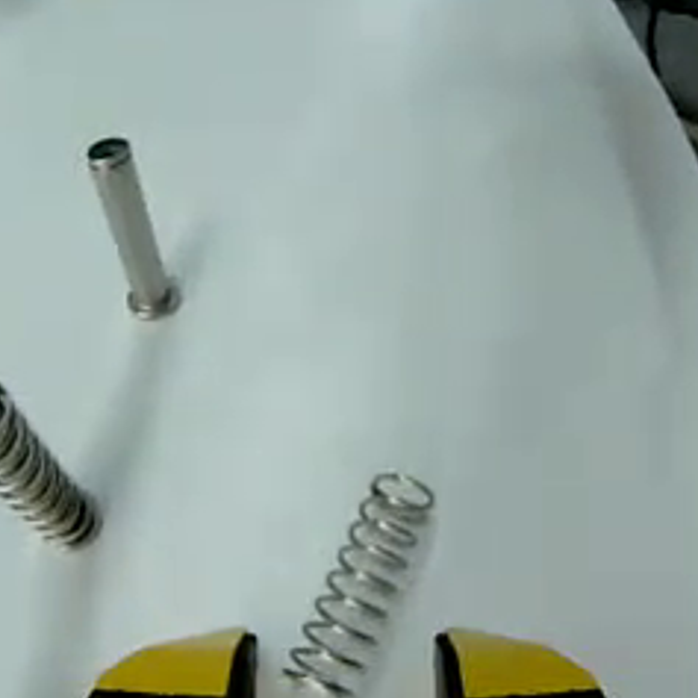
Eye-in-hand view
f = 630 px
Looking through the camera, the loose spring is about 13.5 centimeters away.
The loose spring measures 1.7 centimeters across.
